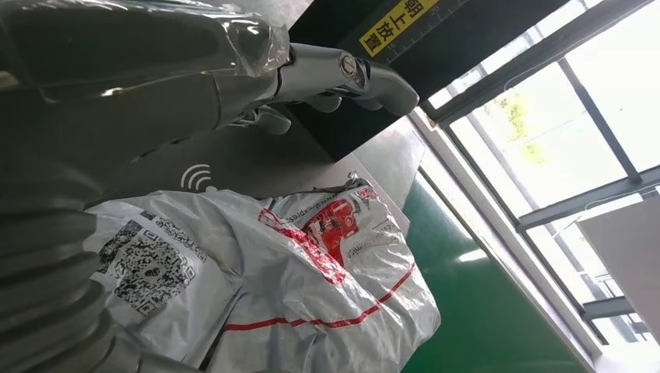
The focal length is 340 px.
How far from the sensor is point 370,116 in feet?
1.231
